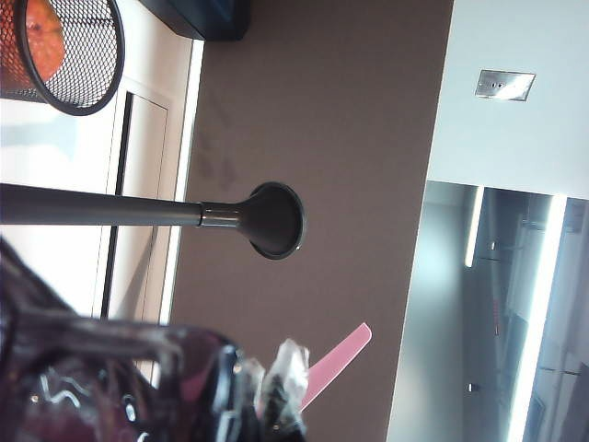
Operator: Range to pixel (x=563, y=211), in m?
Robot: 2.920 metres
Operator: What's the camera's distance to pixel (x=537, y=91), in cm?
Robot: 177.9 centimetres
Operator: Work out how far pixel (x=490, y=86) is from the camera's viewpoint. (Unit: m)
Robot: 1.803 metres
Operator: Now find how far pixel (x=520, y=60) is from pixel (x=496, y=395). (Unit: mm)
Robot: 2847 millimetres
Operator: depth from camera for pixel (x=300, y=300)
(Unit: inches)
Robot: 22.2 inches
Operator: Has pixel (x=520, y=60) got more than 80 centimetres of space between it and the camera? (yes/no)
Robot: yes
